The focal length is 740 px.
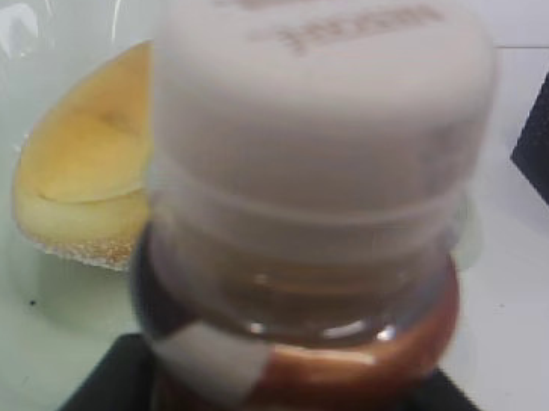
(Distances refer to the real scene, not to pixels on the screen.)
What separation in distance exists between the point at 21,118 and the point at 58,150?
9.4 centimetres

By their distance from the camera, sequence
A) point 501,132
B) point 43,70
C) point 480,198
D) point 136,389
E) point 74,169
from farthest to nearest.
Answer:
point 501,132, point 480,198, point 43,70, point 74,169, point 136,389

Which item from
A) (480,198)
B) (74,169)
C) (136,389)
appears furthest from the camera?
(480,198)

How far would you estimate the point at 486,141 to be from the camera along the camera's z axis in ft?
1.184

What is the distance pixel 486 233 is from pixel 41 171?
7.35 inches

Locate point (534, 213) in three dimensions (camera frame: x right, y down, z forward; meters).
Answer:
(0.113, 0.004, 0.329)

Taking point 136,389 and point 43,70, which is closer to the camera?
point 136,389

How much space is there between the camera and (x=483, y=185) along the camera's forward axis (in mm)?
340

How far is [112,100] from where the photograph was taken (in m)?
0.233

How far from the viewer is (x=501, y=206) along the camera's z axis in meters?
0.330

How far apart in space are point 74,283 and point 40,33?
0.112m

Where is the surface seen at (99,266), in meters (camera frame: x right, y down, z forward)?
(-0.061, 0.021, 0.258)

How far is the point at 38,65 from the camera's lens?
30.2 cm

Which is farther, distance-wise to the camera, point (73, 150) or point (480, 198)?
point (480, 198)

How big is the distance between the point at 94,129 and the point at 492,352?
155 millimetres

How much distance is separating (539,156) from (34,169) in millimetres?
227

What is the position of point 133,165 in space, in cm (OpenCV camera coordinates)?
(-4.2, -1.2, 22.0)

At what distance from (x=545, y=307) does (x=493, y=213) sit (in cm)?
5.3

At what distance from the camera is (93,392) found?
0.098m

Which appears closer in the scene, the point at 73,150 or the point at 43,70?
the point at 73,150

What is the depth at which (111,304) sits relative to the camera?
0.249m

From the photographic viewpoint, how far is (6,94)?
0.295 metres

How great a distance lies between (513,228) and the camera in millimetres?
319
